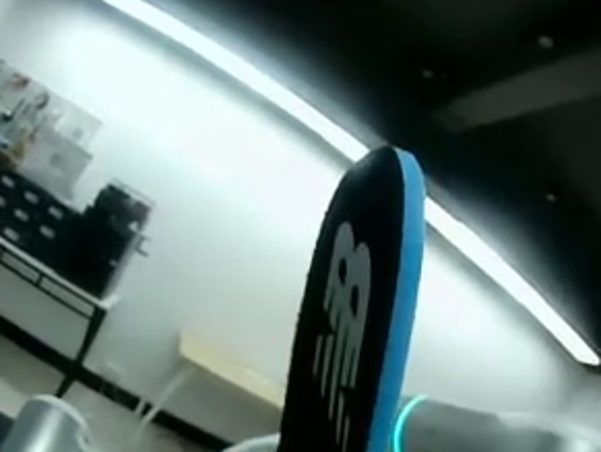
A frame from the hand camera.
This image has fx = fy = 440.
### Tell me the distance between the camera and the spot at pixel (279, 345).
roughly 10.3 feet

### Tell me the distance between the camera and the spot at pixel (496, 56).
roughly 7.8 feet

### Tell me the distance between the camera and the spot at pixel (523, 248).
roughly 11.4 feet

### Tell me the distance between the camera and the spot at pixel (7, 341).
roughly 8.7 feet

